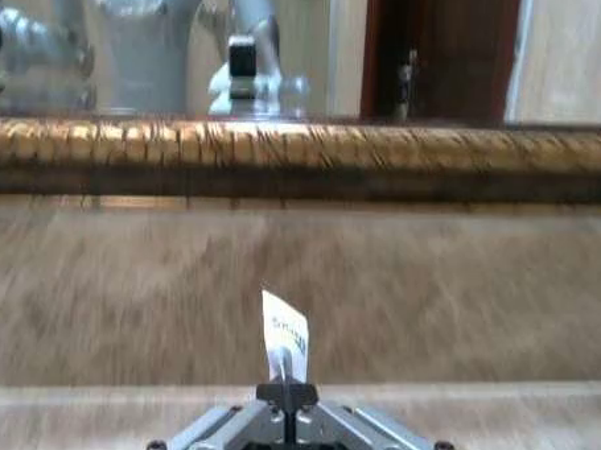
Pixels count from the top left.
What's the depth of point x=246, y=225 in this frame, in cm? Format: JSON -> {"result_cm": 34.2}
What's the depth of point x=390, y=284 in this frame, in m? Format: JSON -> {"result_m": 0.369}
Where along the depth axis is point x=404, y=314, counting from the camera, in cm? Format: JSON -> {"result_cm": 37.7}
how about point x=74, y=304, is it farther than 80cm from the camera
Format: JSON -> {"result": false}
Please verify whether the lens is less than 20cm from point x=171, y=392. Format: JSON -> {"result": false}
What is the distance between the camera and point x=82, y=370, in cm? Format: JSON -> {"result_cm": 34.5}
